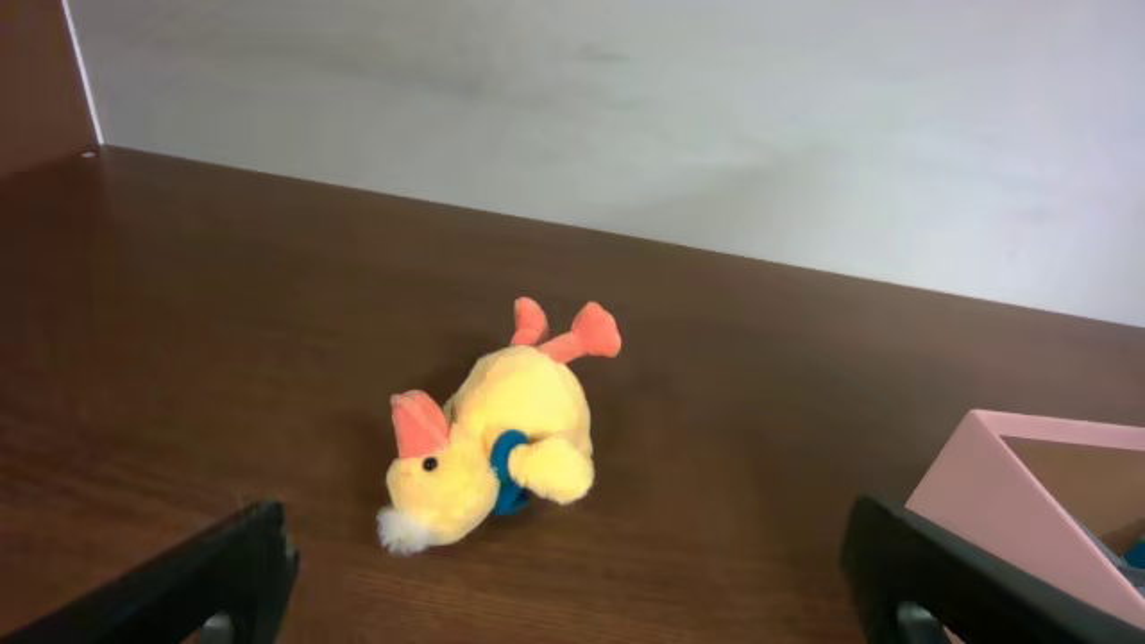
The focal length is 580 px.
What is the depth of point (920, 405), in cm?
42.8
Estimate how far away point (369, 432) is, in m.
0.323
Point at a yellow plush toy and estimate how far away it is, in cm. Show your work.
Pixel: (494, 448)
Edge pixels: (392, 415), (589, 439)
Span in the image = √((589 − 392)² + (439 − 415)²) = 198 px
Real span ≈ 9.5 cm
Distance from the camera = focal length × real span / span in the image = 580 × 9.5 / 198 = 27.8 cm
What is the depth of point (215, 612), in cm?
7.6
